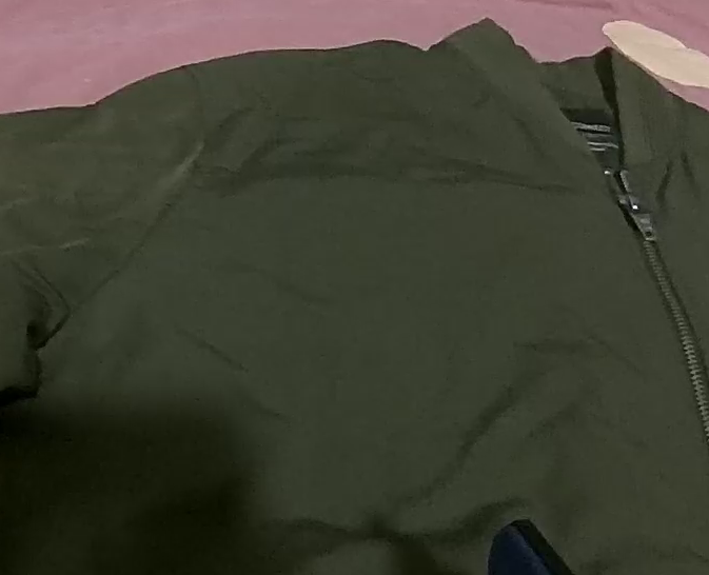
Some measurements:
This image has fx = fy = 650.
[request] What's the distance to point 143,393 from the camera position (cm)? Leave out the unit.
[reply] 18.5
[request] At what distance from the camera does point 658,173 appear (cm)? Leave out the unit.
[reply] 32.8
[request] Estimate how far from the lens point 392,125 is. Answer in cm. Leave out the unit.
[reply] 31.0
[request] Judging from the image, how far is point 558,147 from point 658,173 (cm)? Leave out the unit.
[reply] 6.4
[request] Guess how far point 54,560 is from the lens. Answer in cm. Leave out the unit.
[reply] 14.1
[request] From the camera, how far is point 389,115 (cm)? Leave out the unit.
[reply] 31.6
